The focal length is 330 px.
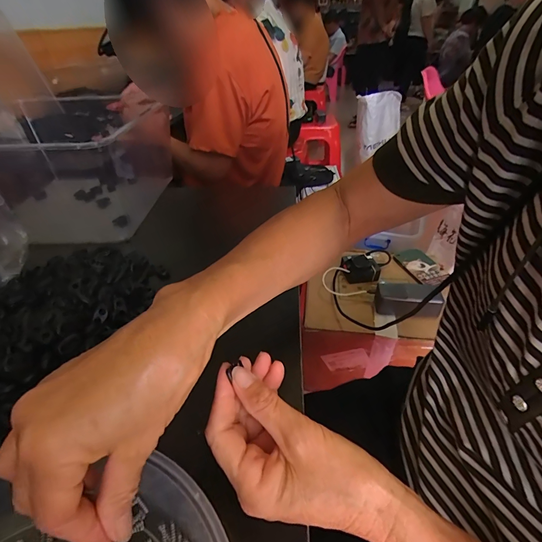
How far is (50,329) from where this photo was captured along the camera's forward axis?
0.29m

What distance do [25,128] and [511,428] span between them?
3.404 ft

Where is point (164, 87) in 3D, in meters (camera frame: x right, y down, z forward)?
(-0.336, -0.579, 1.028)

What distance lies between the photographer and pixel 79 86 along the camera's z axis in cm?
111.4

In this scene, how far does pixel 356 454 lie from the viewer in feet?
0.64

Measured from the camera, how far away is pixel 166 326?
0.563 feet

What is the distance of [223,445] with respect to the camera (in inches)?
7.82

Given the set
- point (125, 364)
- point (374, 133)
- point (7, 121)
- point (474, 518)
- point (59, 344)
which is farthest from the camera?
point (374, 133)

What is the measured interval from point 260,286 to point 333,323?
52.2cm

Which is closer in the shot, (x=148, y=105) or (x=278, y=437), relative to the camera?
(x=278, y=437)

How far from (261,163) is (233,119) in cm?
13.3

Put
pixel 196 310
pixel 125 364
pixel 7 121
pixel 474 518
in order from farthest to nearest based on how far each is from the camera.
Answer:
pixel 7 121 → pixel 474 518 → pixel 196 310 → pixel 125 364

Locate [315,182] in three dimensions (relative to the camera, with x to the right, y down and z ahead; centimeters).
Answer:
(18.1, -35.9, 132.1)

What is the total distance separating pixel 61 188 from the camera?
630 mm

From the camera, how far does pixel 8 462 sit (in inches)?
6.52

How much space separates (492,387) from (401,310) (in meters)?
0.47

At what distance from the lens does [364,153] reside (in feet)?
5.81

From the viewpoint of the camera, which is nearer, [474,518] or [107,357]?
[107,357]

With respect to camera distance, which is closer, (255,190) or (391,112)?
(255,190)

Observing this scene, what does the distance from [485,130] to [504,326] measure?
13.0cm

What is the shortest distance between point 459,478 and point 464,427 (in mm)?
39

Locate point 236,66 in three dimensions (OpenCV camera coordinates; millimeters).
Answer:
(-81, -483, 768)

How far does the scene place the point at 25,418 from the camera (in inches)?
5.68
